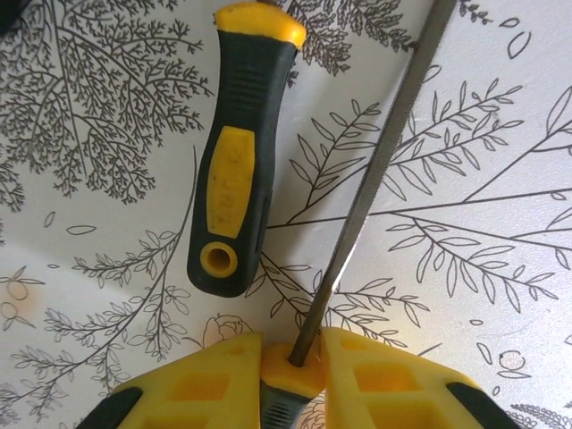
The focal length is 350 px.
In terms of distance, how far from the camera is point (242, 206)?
71 millimetres

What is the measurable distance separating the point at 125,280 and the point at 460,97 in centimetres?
9.5

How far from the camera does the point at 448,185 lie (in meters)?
0.076

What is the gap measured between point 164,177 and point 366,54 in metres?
0.055

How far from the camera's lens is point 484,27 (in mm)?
67

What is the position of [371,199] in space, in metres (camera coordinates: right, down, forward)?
(0.019, -0.003, 0.080)

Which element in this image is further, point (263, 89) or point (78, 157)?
point (78, 157)

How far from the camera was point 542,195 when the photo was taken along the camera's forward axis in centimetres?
7.4

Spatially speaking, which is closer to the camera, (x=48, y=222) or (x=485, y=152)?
(x=485, y=152)

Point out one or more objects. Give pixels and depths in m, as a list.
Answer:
- loose handle (234, 152): 0.069 m

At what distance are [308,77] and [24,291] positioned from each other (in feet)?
0.342

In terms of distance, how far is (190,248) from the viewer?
0.078 m

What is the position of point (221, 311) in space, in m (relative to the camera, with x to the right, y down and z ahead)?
(-0.018, 0.027, 0.095)

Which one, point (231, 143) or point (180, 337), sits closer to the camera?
point (231, 143)

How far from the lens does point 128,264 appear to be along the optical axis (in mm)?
96

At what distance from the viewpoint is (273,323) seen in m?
0.094

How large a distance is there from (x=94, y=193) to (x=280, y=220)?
50 millimetres

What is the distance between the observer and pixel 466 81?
0.230 feet
